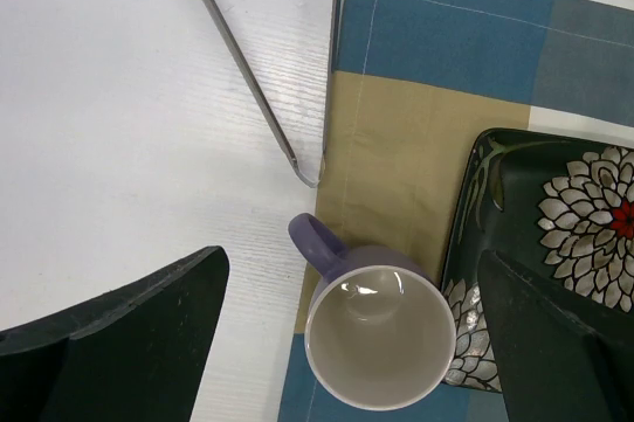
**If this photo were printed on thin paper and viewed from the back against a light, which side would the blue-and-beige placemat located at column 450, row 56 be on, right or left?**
left

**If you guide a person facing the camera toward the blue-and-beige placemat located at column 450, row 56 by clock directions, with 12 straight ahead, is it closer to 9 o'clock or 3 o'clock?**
9 o'clock

